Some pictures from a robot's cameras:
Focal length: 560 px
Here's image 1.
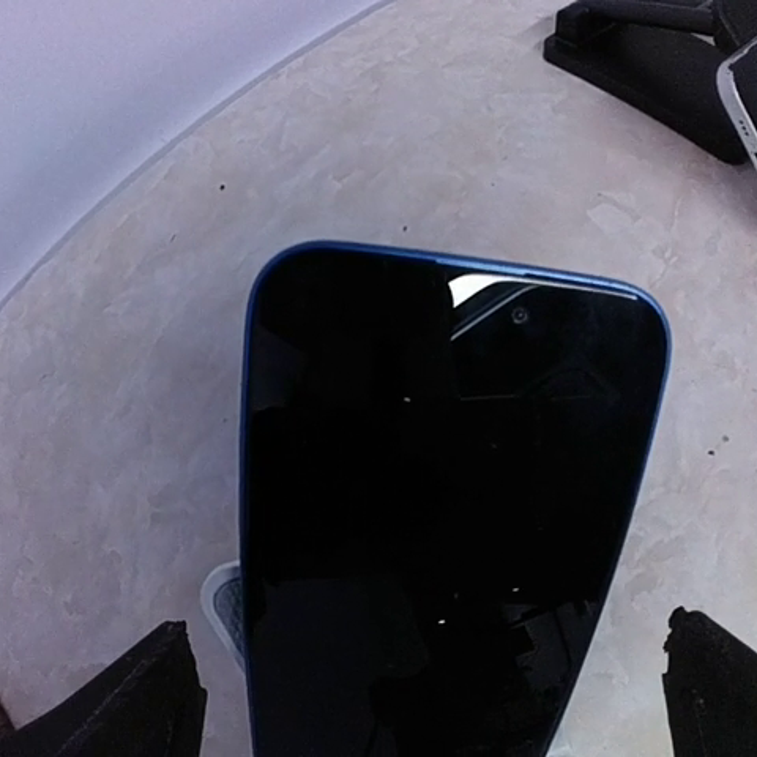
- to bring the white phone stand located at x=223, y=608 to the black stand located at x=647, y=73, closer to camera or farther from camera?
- farther
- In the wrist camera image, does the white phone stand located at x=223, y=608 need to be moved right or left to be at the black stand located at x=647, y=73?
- right
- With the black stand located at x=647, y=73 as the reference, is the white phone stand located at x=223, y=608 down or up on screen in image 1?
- down
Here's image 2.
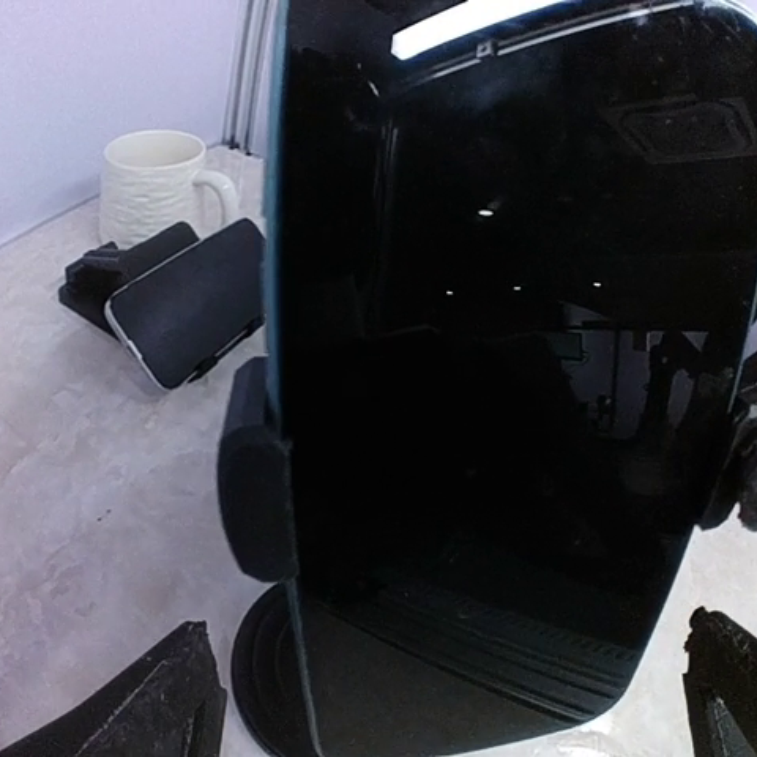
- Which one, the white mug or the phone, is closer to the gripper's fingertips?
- the phone
